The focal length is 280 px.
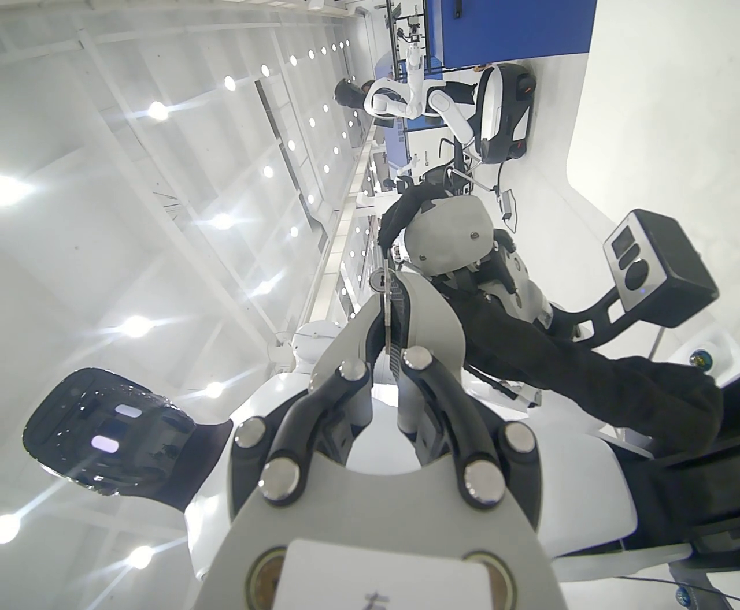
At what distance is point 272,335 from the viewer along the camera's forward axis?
14.876 ft

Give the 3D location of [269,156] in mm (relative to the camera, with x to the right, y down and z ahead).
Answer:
(-1881, -2328, 4834)

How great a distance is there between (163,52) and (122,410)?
4.80m

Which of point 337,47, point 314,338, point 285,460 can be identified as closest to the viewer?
point 285,460

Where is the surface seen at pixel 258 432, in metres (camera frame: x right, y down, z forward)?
(-0.031, 0.038, 0.071)

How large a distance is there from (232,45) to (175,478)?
19.245 ft

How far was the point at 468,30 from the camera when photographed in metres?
0.78

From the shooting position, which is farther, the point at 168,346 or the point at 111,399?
the point at 168,346

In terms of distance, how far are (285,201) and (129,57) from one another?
281.4cm

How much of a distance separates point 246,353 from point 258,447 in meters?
4.56

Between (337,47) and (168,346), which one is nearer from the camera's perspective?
(168,346)

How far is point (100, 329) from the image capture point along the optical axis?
257.1cm

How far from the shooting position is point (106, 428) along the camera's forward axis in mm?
374

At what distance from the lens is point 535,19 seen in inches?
29.35

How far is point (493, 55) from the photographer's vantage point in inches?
32.11

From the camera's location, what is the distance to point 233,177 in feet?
13.65

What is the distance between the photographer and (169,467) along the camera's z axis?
1.316 ft
